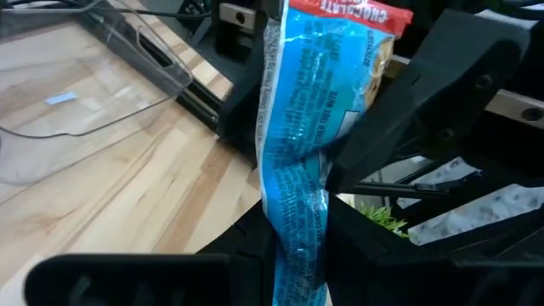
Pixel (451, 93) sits 10.7 cm from the camera.
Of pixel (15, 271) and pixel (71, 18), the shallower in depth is pixel (15, 271).
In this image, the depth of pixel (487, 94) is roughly 10.2 cm.
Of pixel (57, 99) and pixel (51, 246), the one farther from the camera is pixel (57, 99).
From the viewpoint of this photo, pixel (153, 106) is 47.8 cm away.
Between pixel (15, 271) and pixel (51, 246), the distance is 3.2 cm.
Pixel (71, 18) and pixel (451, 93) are 58.1 cm apart.
